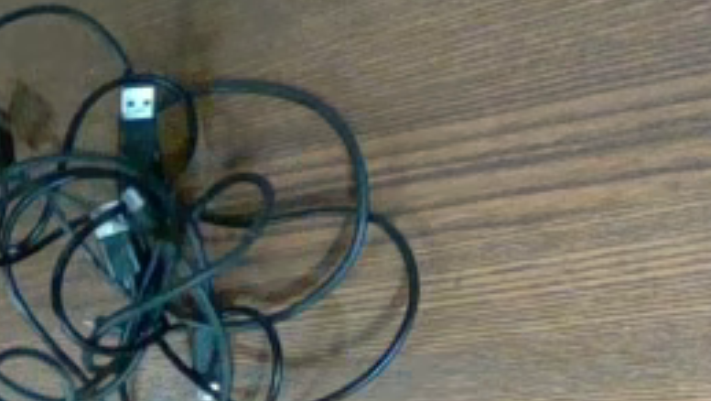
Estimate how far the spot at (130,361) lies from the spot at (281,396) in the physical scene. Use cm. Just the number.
7
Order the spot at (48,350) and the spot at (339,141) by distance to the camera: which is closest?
spot at (339,141)
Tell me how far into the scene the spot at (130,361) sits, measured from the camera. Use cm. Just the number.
36
